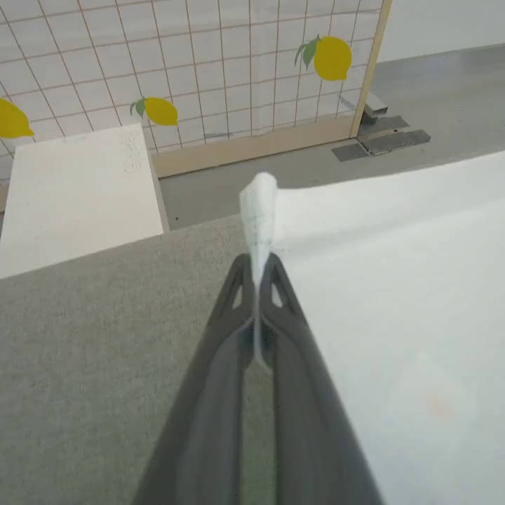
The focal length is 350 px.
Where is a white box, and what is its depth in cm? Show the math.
Position in the image: (78, 193)
Edges: (5, 214), (156, 171)
Span in pixels = sqrt((156 - 5)^2 + (214 - 171)^2) = 157 px
Real span: about 23.1 cm
Depth = focal length * real span / span in pixels = 350 * 23.1 / 157 = 51.5 cm
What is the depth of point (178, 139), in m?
0.683
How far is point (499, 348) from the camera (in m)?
0.159
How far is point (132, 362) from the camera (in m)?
0.152
